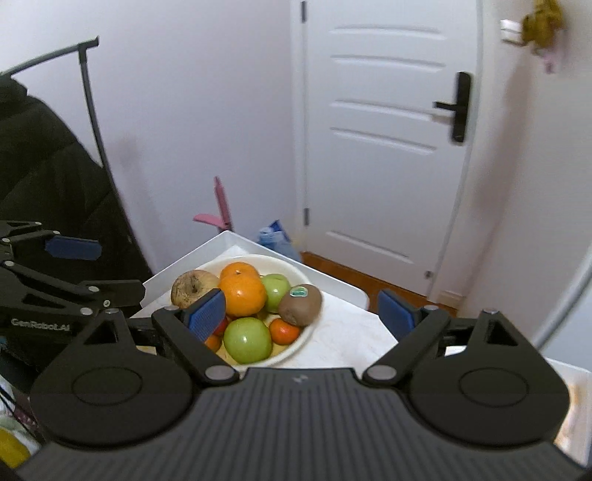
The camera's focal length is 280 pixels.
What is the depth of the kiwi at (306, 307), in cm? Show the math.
Real span ~ 4.5 cm
Edge pixels: (285, 295), (319, 314)
Span in the image = sqrt((319 - 285)**2 + (314 - 295)**2) = 39 px
Depth = focal length * real span / span in the image = 280 * 4.5 / 39 = 32.3 cm
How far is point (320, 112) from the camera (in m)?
1.21
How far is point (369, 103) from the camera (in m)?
1.06
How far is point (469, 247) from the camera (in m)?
1.07
